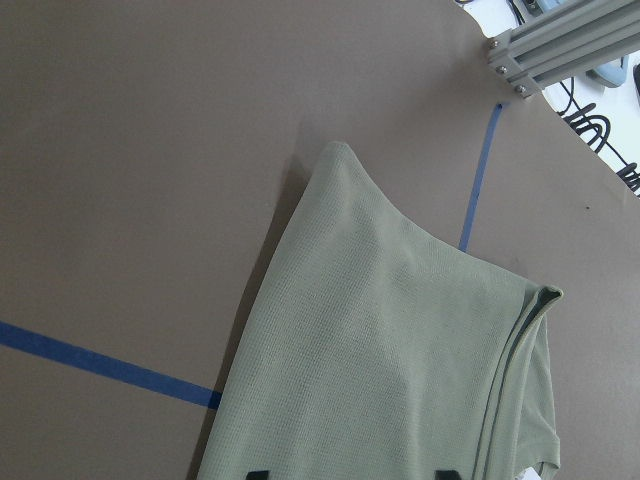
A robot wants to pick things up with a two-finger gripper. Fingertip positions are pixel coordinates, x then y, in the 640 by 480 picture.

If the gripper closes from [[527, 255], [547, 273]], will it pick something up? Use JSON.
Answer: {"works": false, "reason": "misses"}

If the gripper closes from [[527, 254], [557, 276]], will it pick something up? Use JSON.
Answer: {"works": false, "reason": "misses"}

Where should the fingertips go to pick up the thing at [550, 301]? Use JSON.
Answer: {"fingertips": [[534, 293], [553, 313]]}

